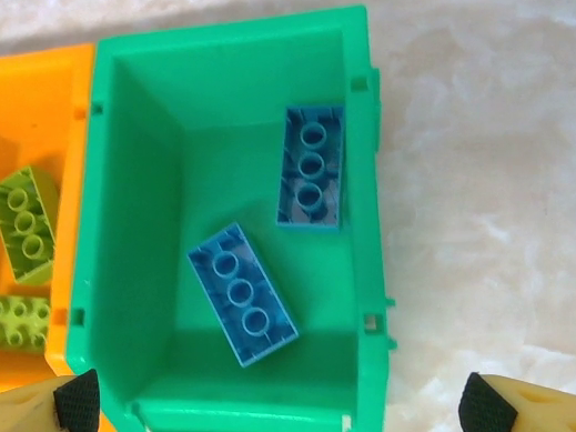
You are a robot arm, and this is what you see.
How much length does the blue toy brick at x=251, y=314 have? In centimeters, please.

6.5cm

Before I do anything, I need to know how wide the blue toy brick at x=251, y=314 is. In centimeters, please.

3.1cm

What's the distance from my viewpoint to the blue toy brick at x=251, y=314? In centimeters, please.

21.4cm

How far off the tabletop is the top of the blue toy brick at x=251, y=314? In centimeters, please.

2.8cm

